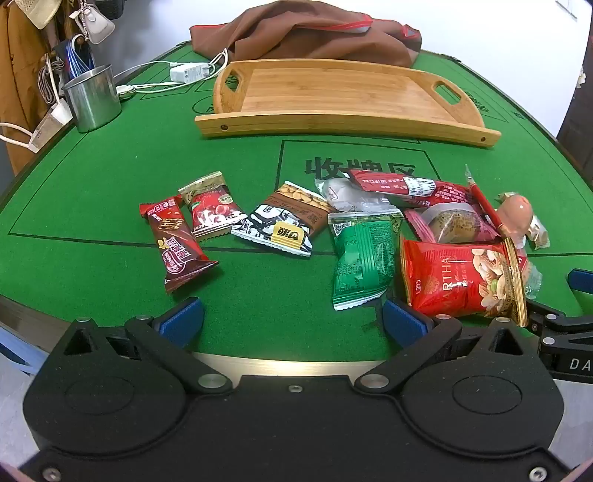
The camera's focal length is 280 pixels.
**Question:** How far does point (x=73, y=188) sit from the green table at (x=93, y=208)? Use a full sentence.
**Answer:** The distance of the green table at (x=93, y=208) from point (x=73, y=188) is about 2.6 inches.

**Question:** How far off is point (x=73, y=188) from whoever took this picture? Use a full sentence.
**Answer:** Along the camera's viewing axis, point (x=73, y=188) is 9.4 inches out.

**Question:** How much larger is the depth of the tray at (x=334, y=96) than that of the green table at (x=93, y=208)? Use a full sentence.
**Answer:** The tray at (x=334, y=96) sits deeper in the scene than the green table at (x=93, y=208), by 4.9 inches.

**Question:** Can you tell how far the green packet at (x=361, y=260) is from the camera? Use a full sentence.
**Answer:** The depth of the green packet at (x=361, y=260) is 6.1 inches.

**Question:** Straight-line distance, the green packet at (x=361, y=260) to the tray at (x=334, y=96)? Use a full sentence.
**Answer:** The distance separating the green packet at (x=361, y=260) and the tray at (x=334, y=96) is roughly 10.8 inches.

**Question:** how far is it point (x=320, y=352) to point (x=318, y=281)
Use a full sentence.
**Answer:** As the crow flies, point (x=320, y=352) to point (x=318, y=281) is 1.8 inches.

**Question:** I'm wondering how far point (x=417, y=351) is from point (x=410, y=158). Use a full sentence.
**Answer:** From point (x=410, y=158) to point (x=417, y=351) it is 9.6 inches.

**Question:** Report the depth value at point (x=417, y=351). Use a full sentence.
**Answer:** Point (x=417, y=351) sits 2.8 inches from the camera.

